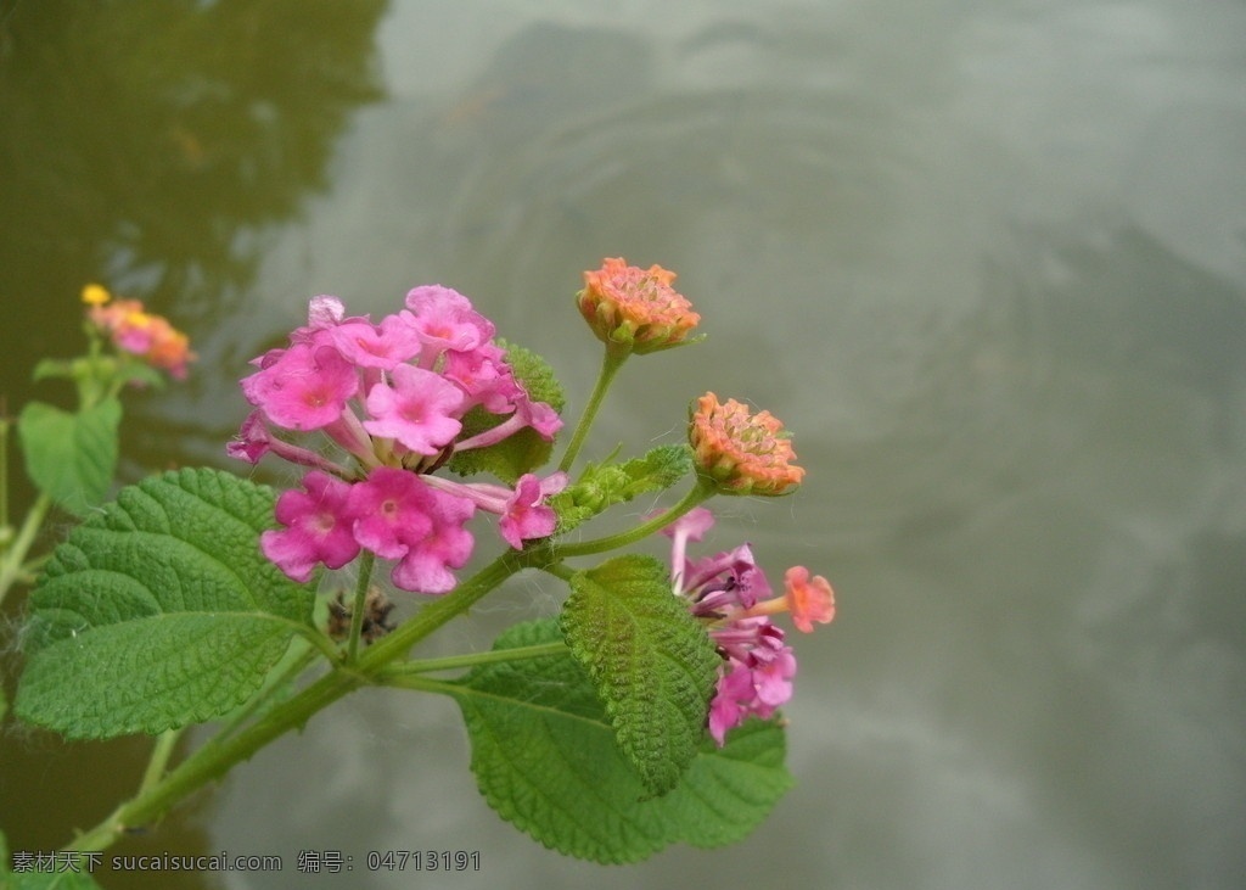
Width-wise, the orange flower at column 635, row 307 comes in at 1.0cm.
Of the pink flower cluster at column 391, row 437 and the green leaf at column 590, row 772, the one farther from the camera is the green leaf.
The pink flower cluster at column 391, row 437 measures 2.6cm across.
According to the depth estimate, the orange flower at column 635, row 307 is 12.7cm from the camera.
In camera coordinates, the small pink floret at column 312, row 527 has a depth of 11.8cm.
